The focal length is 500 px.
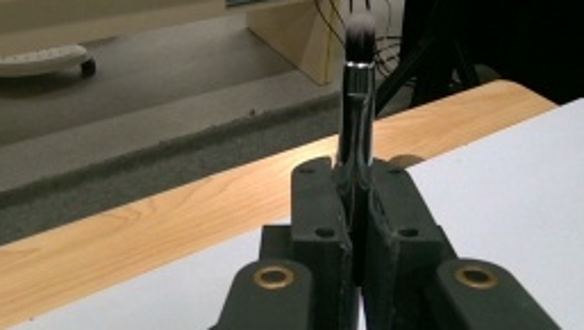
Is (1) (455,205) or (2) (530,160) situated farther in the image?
(2) (530,160)

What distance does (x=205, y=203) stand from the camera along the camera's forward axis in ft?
1.428

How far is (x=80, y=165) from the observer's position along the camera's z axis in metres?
1.400

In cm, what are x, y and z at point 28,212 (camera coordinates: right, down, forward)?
(-66.9, 12.1, 125.0)

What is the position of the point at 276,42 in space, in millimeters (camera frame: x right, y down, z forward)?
(-63, -489, 1974)

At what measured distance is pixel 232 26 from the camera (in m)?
2.163

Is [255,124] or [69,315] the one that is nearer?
[69,315]

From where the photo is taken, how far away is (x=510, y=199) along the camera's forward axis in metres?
0.429

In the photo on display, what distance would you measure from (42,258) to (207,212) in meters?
0.133

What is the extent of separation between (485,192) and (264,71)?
1502 mm

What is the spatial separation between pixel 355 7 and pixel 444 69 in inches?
18.92

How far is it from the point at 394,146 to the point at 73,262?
0.320 meters

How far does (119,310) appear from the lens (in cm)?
32.3

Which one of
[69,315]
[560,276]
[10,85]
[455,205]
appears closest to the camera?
[69,315]

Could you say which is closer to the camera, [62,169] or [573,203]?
[573,203]

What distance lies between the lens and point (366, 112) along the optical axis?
0.311 feet

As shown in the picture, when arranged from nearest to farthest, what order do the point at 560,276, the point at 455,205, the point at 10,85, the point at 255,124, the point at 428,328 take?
the point at 428,328 → the point at 560,276 → the point at 455,205 → the point at 255,124 → the point at 10,85

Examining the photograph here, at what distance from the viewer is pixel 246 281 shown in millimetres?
71

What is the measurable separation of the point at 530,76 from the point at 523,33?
0.118m

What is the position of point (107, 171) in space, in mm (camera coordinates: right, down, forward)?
(-515, 19, 1383)

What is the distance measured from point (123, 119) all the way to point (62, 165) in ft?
0.847

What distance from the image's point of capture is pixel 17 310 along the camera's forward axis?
1.123ft

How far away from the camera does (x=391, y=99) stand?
171.4 centimetres
